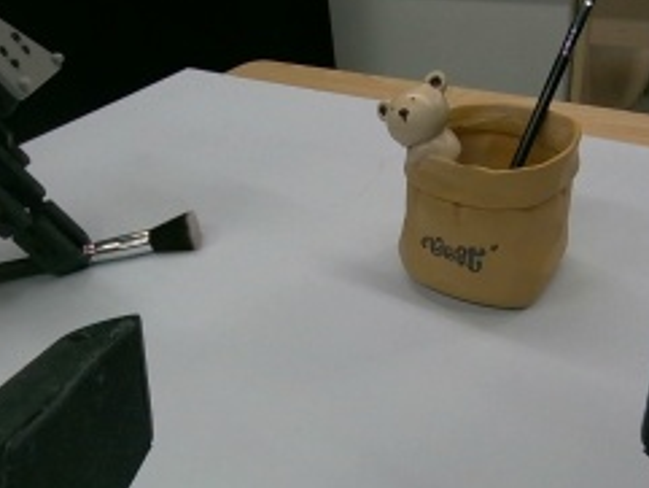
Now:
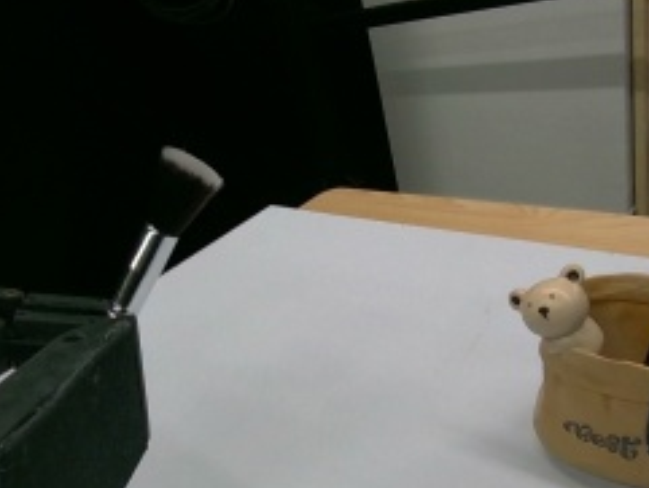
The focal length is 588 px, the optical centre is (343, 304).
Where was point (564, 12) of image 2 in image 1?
out of view
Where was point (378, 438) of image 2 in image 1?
[255, 264]
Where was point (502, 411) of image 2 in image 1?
[376, 245]
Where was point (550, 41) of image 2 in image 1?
out of view
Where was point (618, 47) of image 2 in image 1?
out of view
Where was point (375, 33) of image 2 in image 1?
out of view
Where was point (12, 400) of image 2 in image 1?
on the gripper
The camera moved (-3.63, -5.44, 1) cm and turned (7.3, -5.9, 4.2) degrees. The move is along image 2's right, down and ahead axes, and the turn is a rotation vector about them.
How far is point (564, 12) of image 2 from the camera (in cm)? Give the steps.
Match in image 1: out of view, so can't triangulate
Depth ≈ 133.3 cm
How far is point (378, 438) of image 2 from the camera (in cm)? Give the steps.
Match in image 1: (255, 264)
Lens distortion: small
With the camera's turn undone = (255, 264) rotated by (-7.3, 5.9, -4.2) degrees = (316, 343)
Disparity in y = 343 - 438 = -95 px
Pixels from centre = 343 - 304 = 39 px
Depth = (focal length · move down - pixels from centre · move ahead) / disparity = (588 · (-5.44) - 39 · 1) / (-95) = (-3198.72 - 39) / (-95) = -3237.72 / (-95) = 34.1 cm
